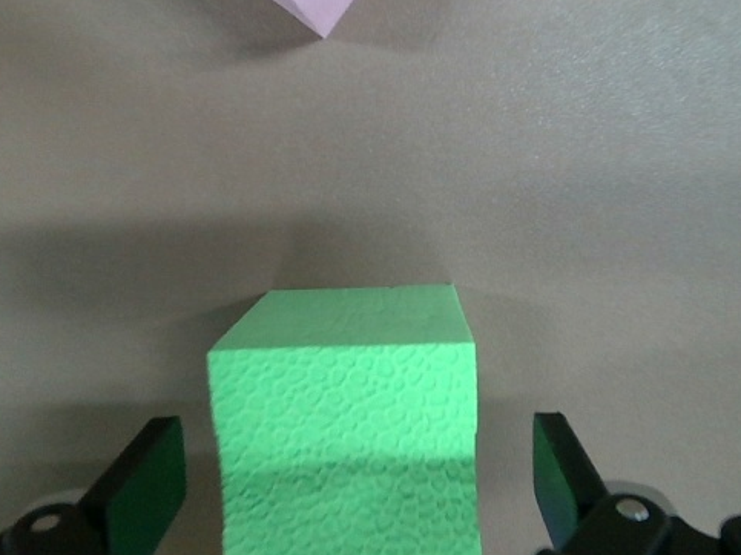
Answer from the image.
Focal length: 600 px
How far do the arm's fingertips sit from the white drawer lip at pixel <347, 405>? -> I don't see the white drawer lip anywhere in the frame.
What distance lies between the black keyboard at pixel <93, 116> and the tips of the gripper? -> The camera can't see the black keyboard from here.
